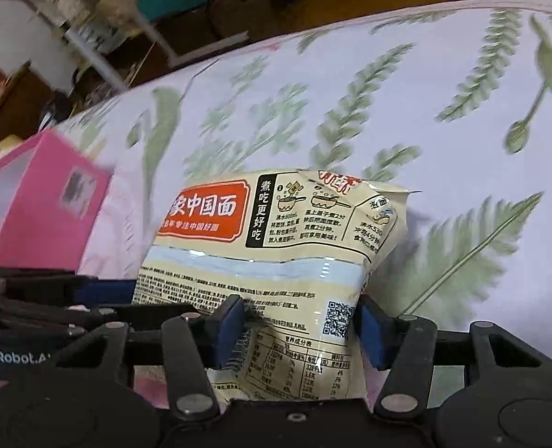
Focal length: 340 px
The spot at pixel (526, 63) vs the spot at pixel (227, 58), which is nearer the lens? the spot at pixel (526, 63)
Find the pink box and give the pixel. (29, 209)
